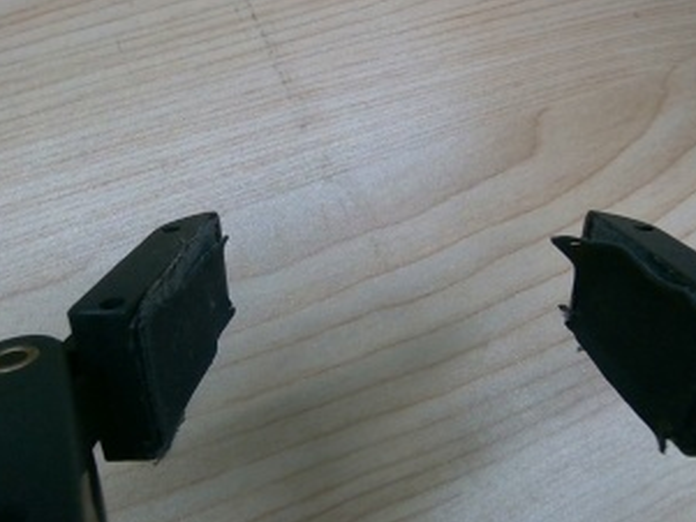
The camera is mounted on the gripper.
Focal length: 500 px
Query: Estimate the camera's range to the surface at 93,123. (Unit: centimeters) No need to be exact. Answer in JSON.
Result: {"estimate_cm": 14}
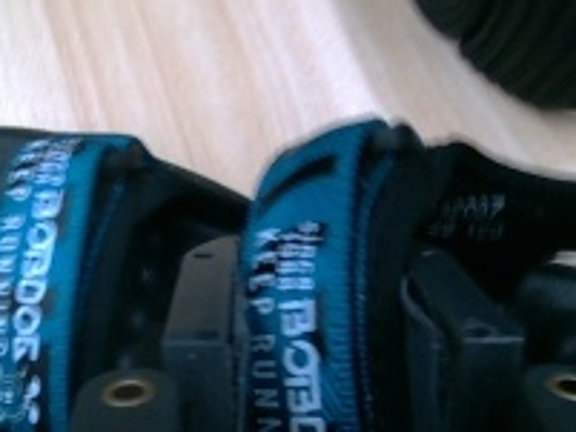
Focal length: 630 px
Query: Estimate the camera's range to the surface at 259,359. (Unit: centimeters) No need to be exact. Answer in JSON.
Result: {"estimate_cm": 8}
